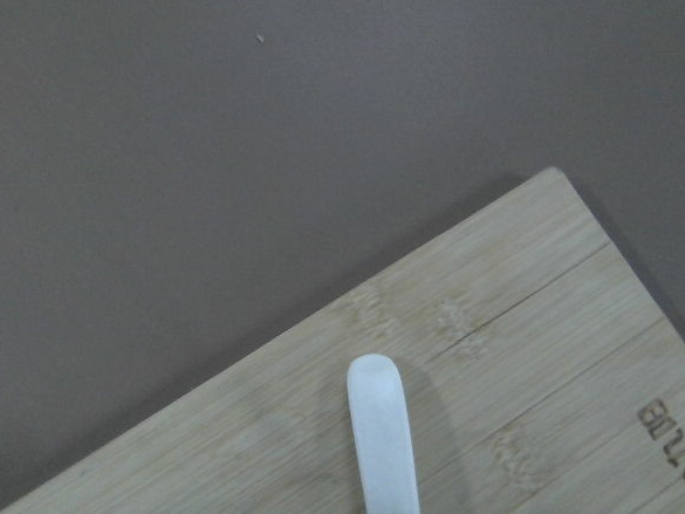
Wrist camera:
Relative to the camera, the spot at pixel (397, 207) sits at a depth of 20.3 cm.
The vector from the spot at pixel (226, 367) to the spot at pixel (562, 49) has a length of 17.8 cm.
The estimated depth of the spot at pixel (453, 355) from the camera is 18.0 cm.
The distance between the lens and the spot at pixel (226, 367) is 19.1 cm.
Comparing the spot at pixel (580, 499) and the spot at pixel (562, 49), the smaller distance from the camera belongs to the spot at pixel (580, 499).
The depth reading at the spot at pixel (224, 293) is 19.5 cm.
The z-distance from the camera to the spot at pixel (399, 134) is 20.9 cm.
